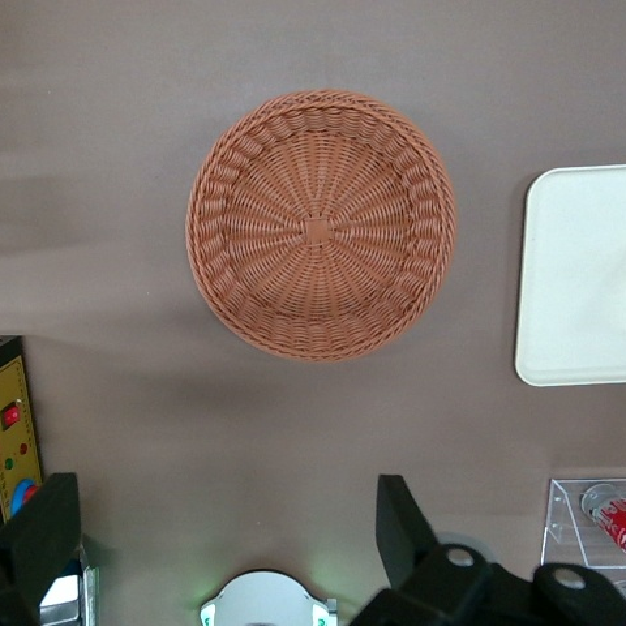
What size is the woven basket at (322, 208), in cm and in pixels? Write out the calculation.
True size: about 28.9 cm
Edge pixels: (320, 91), (320, 360)
Size in pixels = 360 - 91 = 269 px
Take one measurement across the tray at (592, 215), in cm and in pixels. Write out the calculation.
True size: about 26.5 cm
Edge pixels: (599, 167), (599, 382)
Size in pixels = 382 - 167 = 215 px
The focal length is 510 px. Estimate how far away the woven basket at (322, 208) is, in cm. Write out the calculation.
Distance = focal length * true size / size in pixels = 510 * 28.9 / 269 = 54.8 cm
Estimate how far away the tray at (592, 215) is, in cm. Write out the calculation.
Distance = focal length * true size / size in pixels = 510 * 26.5 / 215 = 62.9 cm
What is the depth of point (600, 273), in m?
0.60
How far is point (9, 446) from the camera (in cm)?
60.3
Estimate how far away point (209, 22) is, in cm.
54.8
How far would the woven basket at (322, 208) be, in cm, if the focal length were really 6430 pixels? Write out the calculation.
Distance = focal length * true size / size in pixels = 6430 * 28.9 / 269 = 690.8 cm
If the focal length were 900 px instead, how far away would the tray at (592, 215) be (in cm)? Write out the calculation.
Distance = focal length * true size / size in pixels = 900 * 26.5 / 215 = 110.9 cm
